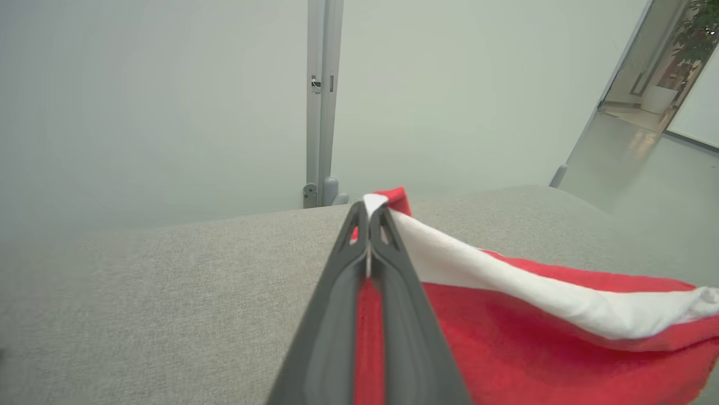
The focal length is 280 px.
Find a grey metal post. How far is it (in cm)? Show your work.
Position in the image: (314, 102)
Endpoints: (306, 103), (335, 104)
Apparent size = √((335 - 306)² + (104 - 103)²) = 29 px
True size ≈ 6.7 cm
Depth = focal length × true size / apparent size = 280 × 6.7 / 29 = 64.7 cm
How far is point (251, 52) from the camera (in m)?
0.517
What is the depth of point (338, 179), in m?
0.762
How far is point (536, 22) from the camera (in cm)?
70.3
